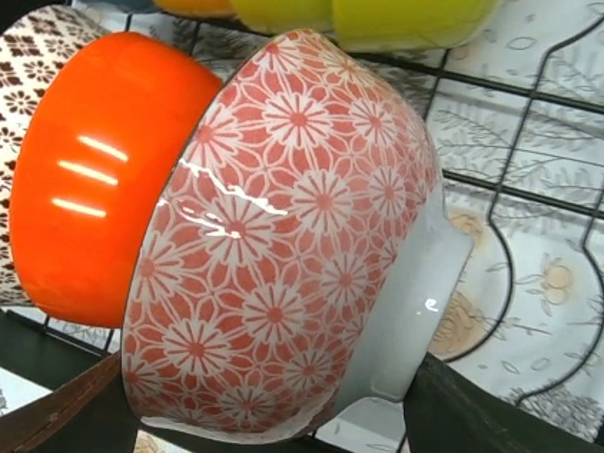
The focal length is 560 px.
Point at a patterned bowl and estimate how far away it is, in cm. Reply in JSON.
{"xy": [301, 262], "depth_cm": 10.7}
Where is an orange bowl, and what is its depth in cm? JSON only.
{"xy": [113, 122], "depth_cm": 16.6}
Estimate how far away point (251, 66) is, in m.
0.11
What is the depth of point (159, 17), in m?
0.27
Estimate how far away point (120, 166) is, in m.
0.17
